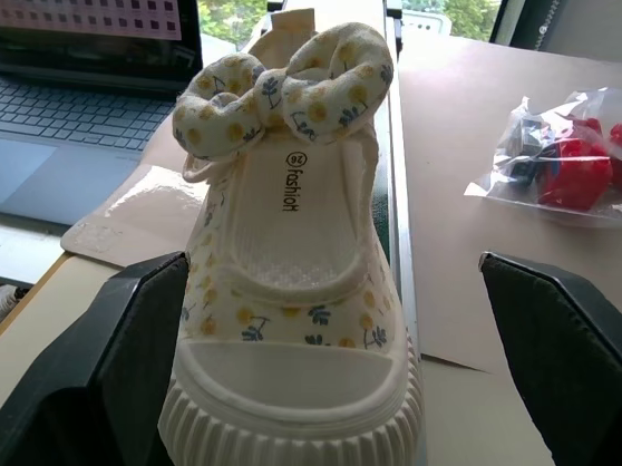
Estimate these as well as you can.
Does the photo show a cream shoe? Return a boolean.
true

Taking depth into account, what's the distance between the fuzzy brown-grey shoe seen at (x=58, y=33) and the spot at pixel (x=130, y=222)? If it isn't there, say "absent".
absent

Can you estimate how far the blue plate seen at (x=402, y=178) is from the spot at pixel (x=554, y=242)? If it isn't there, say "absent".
absent

